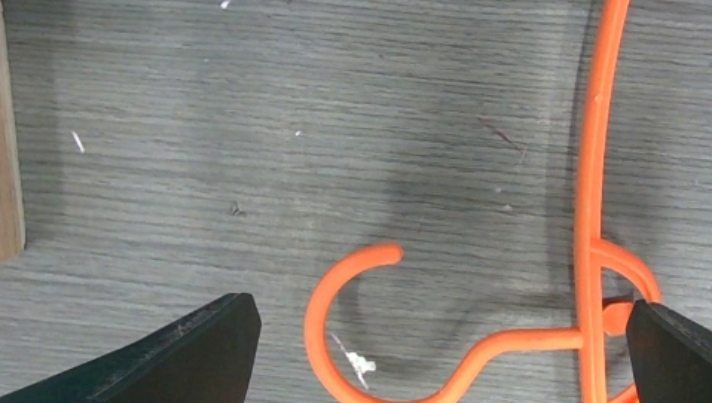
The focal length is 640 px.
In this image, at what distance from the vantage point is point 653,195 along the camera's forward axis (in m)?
0.195

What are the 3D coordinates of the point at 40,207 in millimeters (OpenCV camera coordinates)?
(-107, 3, 239)

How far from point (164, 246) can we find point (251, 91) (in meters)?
0.063

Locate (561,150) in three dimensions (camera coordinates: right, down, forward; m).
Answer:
(0.066, -0.016, 0.199)

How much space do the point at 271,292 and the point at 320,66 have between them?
0.258 ft

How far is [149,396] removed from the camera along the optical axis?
0.334ft

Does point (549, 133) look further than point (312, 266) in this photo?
No

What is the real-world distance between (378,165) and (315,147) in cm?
2.1

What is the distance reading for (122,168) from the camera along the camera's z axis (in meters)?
0.230

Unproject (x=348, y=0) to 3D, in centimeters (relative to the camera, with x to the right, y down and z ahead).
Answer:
(-0.1, -6.2, 20.5)

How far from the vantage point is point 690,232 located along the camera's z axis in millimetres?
195

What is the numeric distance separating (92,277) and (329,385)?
9.5cm

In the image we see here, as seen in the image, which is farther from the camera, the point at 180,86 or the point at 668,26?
the point at 180,86

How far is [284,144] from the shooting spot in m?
0.217

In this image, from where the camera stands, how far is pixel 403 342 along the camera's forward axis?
0.222m

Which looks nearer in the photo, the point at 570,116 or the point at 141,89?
the point at 570,116

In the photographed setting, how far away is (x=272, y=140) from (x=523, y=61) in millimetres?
85

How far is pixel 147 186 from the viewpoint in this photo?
0.754 ft

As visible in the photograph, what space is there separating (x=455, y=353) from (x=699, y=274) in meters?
0.086

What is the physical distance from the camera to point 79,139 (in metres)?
0.231

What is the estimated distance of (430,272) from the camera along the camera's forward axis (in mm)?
216
